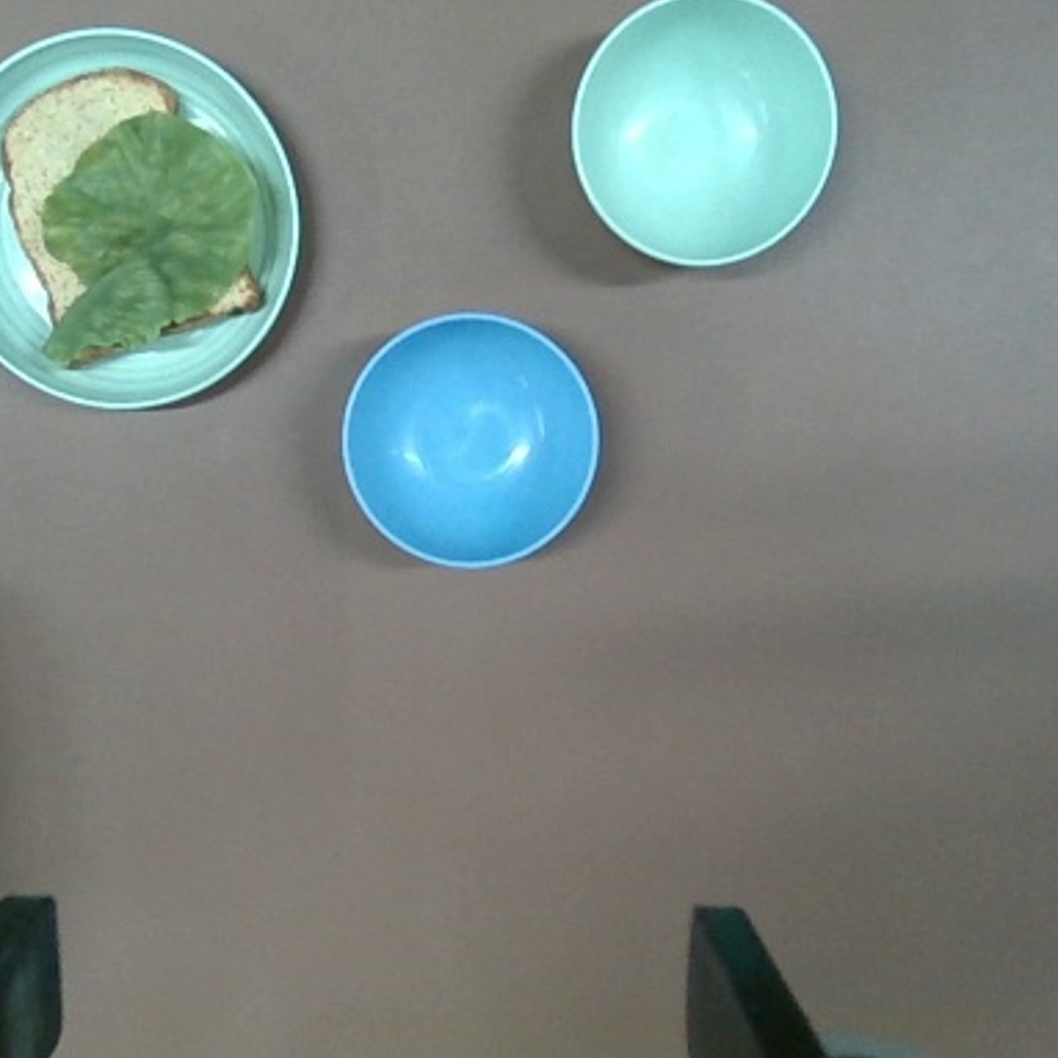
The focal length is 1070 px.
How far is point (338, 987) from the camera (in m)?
0.682
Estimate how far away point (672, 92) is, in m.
0.577
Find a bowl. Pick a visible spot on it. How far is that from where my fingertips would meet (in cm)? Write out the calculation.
Where the fingertips would meet: at (375, 963), depth ~ 16.4 cm
Bowl: at (705, 106), depth ~ 57.9 cm
Forward = object depth - fingertip depth = 57.9 - 16.4 = 41.5 cm
Right of the fingertips ~ 15.3 cm
Down from the fingertips ~ -30.8 cm
Straight-line distance = sqrt(forward**2 + right**2 + down**2) = sqrt(41.5**2 + 15.3**2 + (-30.8)**2) = 53.9 cm
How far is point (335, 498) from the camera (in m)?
0.630
